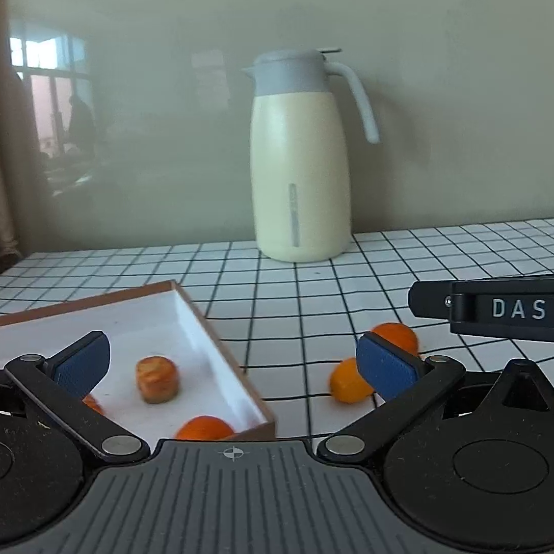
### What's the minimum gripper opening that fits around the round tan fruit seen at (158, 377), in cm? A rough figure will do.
3

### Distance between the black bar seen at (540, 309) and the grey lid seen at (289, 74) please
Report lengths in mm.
404

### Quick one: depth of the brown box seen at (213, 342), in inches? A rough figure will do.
10

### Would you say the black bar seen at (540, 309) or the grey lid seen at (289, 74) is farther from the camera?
grey lid

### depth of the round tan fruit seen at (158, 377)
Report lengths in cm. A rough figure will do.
25

